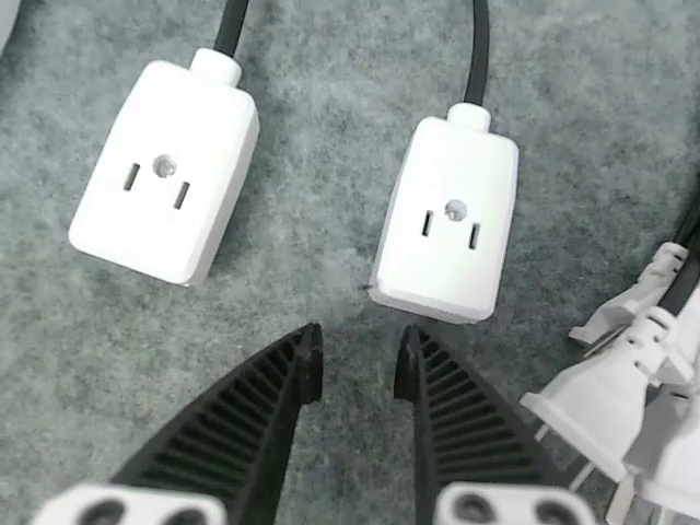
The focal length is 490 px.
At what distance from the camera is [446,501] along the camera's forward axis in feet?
0.237

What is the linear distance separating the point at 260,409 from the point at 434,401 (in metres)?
0.036

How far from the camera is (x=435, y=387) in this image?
0.346ft

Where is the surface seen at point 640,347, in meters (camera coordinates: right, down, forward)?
(0.065, 0.020, 0.115)

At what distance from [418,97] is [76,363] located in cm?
12.2

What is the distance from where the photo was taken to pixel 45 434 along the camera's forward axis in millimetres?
127

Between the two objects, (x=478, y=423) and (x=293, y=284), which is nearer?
(x=478, y=423)

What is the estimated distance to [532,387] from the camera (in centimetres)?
14.5

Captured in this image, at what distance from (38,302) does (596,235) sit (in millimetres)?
160

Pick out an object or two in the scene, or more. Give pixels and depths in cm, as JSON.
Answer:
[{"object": "outlet socket", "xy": [447, 219], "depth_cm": 12.4}]

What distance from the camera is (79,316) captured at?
0.433 ft

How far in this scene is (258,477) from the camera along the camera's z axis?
0.269 ft

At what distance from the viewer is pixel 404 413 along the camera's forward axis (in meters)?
0.139

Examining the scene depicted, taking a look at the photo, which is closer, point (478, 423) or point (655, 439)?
point (478, 423)

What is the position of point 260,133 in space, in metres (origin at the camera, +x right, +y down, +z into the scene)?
(-0.029, -0.037, 0.143)

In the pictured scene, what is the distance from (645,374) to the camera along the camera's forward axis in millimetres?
114

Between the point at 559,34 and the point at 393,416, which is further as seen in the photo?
the point at 559,34

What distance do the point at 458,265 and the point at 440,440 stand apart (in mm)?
46
